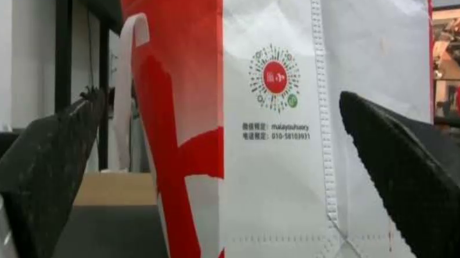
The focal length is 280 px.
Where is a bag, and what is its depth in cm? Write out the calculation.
Pixel: (244, 40)
Edge pixels: (116, 91), (430, 98)
Apparent size = √((430 − 116)² + (98 − 91)²) = 314 px
Actual size ≈ 29.3 cm
Distance = focal length × actual size ÷ apparent size = 280 × 29.3 ÷ 314 = 26.1 cm
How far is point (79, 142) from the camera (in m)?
0.105
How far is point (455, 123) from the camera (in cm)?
106.1
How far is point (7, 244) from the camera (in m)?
0.067
